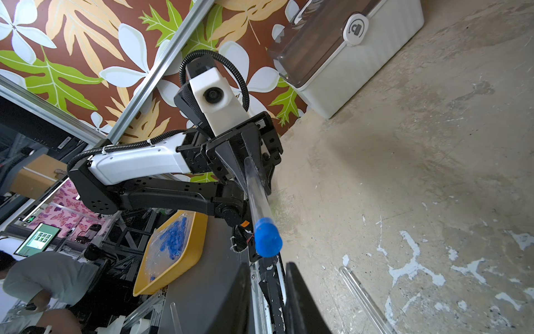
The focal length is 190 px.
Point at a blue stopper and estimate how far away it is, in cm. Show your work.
Pixel: (266, 233)
Edge pixels: (255, 238), (279, 236)
Apparent size = sqrt((279 - 255)^2 + (238 - 236)^2) = 24 px
True size ≈ 1.5 cm
Depth = focal length * true size / apparent size = 190 * 1.5 / 24 = 11.9 cm
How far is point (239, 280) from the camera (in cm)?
7.9
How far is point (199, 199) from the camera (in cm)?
41.5
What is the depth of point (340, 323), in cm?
27.9
